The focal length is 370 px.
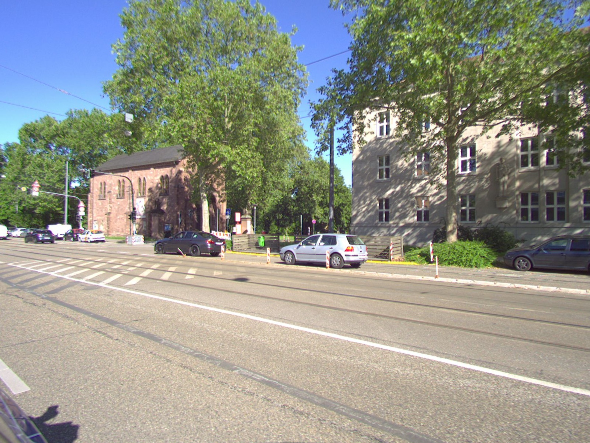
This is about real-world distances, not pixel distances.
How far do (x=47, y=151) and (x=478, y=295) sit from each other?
75.4 m

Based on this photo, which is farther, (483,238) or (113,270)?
(483,238)

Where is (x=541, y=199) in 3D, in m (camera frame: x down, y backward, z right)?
(-1.37, -23.61, 15.87)

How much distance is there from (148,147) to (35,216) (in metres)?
29.9

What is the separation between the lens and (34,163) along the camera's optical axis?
210 feet

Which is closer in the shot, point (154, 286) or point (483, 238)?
point (154, 286)

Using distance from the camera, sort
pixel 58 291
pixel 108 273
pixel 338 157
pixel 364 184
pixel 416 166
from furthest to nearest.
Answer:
1. pixel 364 184
2. pixel 416 166
3. pixel 338 157
4. pixel 108 273
5. pixel 58 291

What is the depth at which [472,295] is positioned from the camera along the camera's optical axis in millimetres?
9246

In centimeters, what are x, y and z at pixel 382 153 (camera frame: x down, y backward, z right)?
(-542, -3039, 728)

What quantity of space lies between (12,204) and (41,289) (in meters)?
87.5

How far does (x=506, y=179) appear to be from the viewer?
2437cm

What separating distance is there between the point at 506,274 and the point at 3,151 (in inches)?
3846

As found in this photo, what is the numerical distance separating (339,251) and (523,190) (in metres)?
16.6

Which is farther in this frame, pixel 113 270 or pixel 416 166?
pixel 416 166

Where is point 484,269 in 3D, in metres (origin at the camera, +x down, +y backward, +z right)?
(2.07, -16.32, 8.40)

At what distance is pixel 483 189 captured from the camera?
25.5 m

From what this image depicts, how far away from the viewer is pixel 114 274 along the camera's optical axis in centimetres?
1337

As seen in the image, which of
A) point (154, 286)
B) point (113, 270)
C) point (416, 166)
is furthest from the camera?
point (416, 166)

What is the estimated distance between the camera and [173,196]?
4536 centimetres

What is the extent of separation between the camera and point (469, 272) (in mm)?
16311

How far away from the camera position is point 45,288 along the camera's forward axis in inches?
396

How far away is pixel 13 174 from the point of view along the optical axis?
6641cm

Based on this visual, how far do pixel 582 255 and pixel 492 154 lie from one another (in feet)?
42.5
